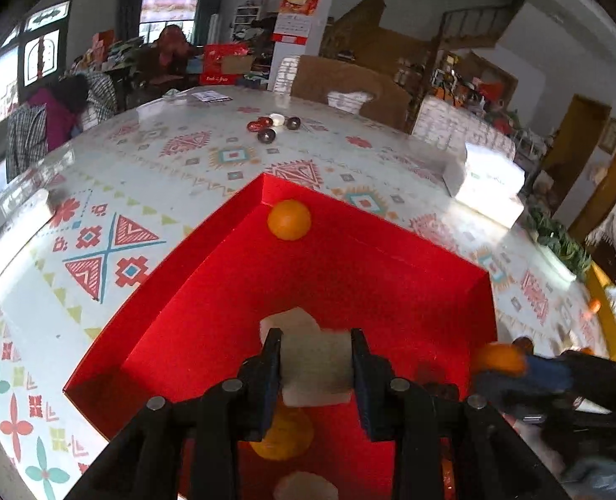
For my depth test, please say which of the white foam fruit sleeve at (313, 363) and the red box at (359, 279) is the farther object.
I'd go with the red box.

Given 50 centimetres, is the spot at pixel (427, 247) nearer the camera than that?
yes

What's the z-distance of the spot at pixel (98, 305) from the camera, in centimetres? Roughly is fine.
Around 14 centimetres.

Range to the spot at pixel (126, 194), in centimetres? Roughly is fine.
That's 24 centimetres.

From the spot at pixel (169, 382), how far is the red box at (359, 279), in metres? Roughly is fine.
Somewhere around 0.16 metres.

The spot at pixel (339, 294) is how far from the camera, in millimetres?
About 192 millimetres from the camera.

